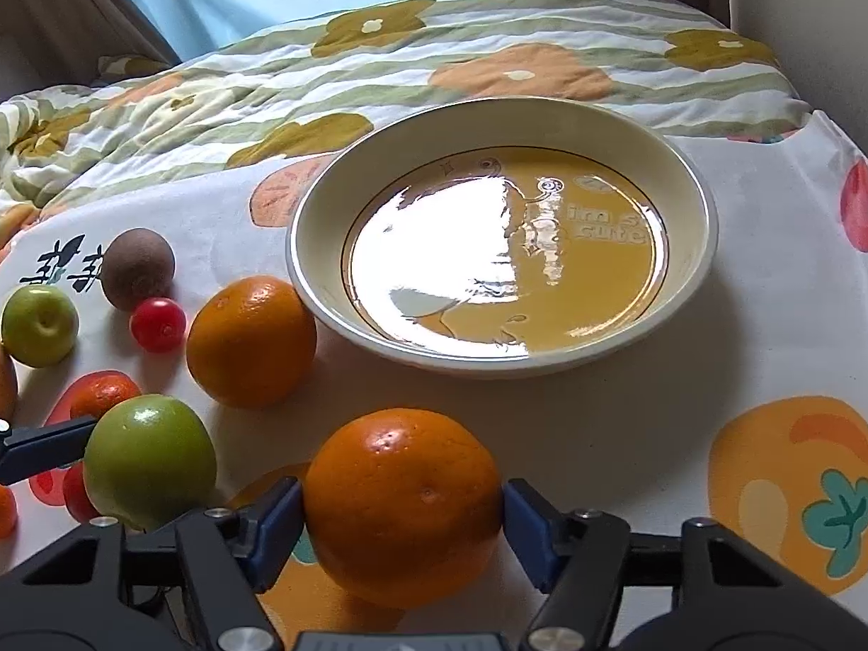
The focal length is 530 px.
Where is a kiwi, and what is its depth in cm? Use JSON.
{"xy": [137, 268], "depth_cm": 27.1}
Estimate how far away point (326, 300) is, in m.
0.217
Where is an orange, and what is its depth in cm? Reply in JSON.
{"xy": [401, 489], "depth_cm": 12.1}
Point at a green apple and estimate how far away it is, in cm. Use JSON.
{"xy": [149, 453], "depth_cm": 17.0}
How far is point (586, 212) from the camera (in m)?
0.245
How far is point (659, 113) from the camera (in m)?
0.600
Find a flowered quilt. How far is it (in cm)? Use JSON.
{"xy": [314, 86], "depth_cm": 86.8}
